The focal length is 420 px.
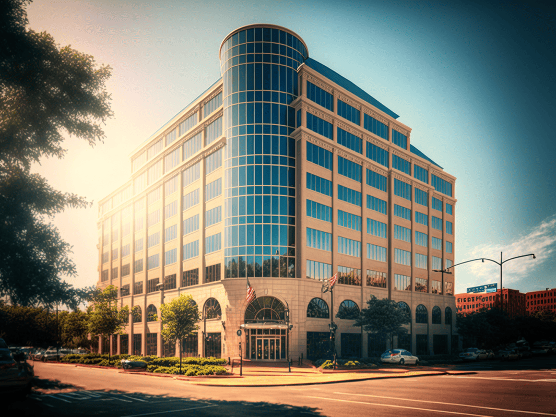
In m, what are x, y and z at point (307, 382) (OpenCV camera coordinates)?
(1.66, 9.75, 23.58)

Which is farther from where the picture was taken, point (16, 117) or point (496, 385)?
point (496, 385)

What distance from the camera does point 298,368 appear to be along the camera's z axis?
3598 centimetres

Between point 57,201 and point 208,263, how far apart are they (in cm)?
3357

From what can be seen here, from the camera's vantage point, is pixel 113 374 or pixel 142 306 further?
pixel 142 306

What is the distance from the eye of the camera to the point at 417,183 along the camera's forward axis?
3962 centimetres

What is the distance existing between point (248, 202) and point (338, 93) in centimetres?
1626

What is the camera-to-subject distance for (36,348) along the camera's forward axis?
41.4ft

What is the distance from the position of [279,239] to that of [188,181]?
14.6 meters

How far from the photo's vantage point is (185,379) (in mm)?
24518

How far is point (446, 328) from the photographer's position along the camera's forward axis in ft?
136

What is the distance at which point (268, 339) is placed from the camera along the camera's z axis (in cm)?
4152

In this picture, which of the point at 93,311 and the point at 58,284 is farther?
the point at 93,311

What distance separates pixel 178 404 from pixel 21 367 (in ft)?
16.1

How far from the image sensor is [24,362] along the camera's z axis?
12.0m

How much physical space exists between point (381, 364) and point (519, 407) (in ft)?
78.6

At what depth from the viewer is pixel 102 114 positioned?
1418cm

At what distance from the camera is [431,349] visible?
44268 millimetres

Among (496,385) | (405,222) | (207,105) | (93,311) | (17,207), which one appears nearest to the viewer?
(17,207)

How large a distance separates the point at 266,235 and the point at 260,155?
318 inches

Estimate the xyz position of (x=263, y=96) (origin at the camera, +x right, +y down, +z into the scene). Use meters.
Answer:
(-1.39, -11.04, 41.54)

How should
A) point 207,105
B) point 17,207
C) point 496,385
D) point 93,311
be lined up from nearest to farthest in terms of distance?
point 17,207
point 93,311
point 496,385
point 207,105

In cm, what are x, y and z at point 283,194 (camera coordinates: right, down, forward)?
(53, -139, 4273)
